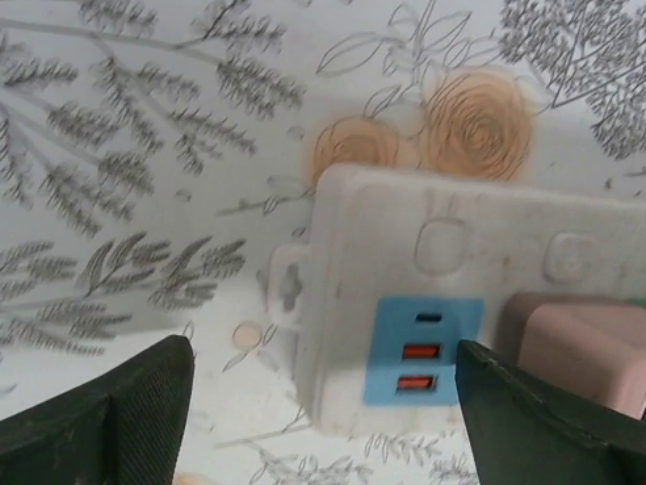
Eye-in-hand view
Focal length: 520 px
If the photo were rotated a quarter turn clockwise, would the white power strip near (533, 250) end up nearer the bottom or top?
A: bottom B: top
A
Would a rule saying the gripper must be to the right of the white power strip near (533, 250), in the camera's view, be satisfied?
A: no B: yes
A
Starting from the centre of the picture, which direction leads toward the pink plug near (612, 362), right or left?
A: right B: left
A
